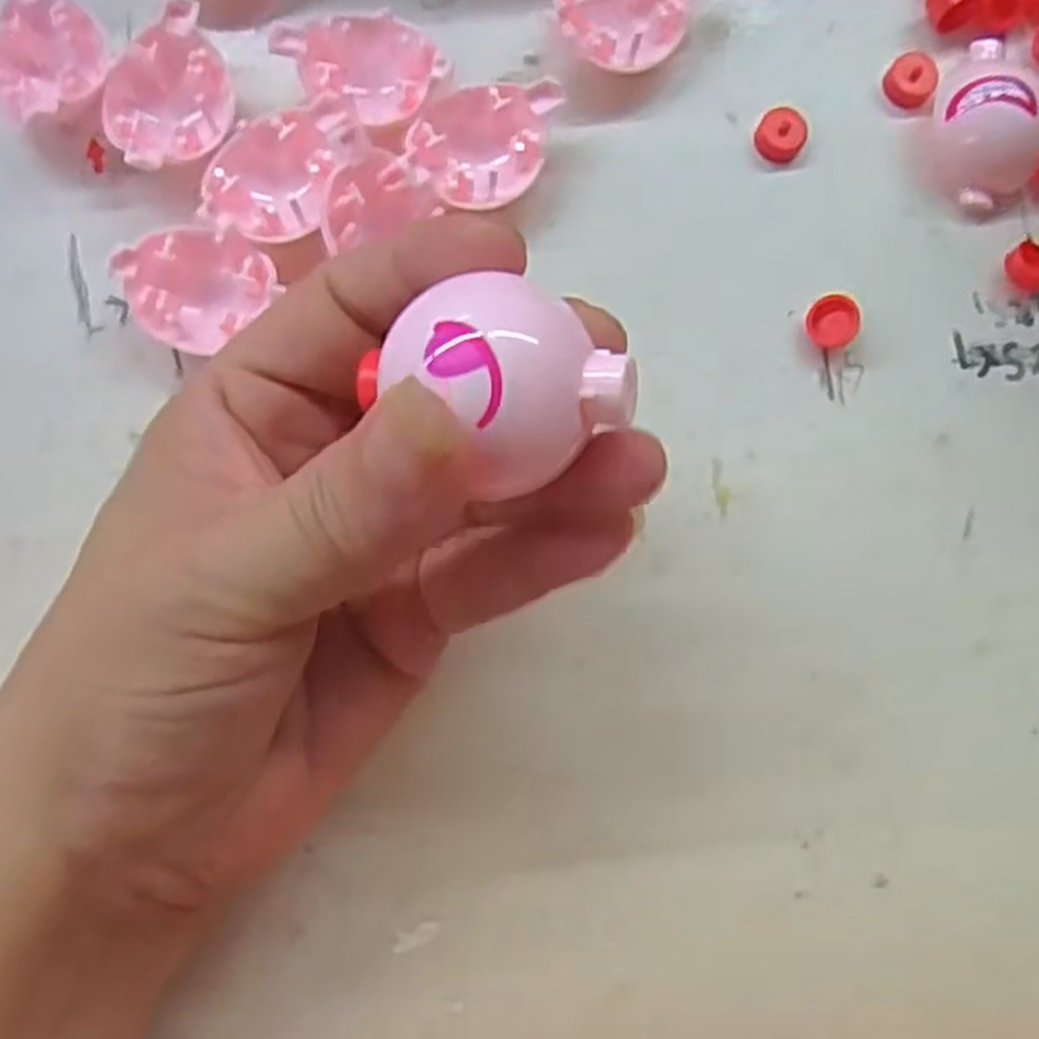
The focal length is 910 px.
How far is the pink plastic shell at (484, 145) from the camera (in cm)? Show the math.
Edge pixels: (404, 145), (545, 145)
Actual size ≈ 3.4 cm
Size in pixels = 545 − 404 = 141 px
Distance = focal length × actual size / size in pixels = 910 × 3.4 / 141 = 21.9 cm
